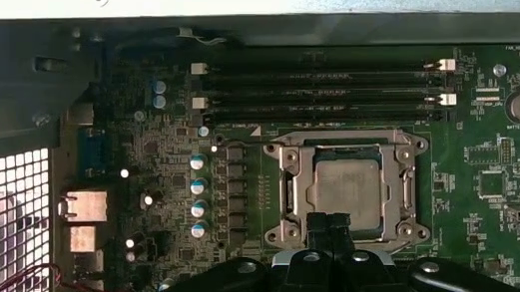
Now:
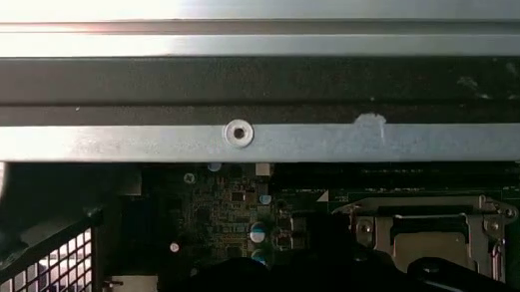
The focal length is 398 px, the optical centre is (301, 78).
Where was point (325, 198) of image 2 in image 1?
[258, 133]
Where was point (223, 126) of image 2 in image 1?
out of view
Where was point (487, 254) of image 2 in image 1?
[398, 179]
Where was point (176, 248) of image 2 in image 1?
[126, 174]
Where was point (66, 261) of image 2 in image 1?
[22, 170]
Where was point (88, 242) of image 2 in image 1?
[45, 160]
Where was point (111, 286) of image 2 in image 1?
[66, 200]
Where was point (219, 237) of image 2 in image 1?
[165, 167]
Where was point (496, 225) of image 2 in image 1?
[406, 154]
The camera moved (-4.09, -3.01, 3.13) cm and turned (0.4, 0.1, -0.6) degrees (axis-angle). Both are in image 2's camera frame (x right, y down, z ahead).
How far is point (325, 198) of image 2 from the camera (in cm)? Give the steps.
Same point in image 1: (258, 133)
Lens distortion: small
Without the rotation = (258, 133) rotated by (-0.4, -0.1, 0.6) degrees = (257, 135)
Disparity in x = 257 - 325 = -68 px
Pixels from centre = 257 - 301 = -44 px
Depth = (focal length · move right - pixels from centre · move ahead) / disparity = (398 · (-4.09) - (-44) · 3.13) / (-68) = (-1627.82 - (-137.72)) / (-68) = -1490.1 / (-68) = 21.9 cm
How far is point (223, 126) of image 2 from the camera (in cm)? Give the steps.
Same point in image 1: out of view, so can't triangulate
Depth by eye ≈ 6.9 cm
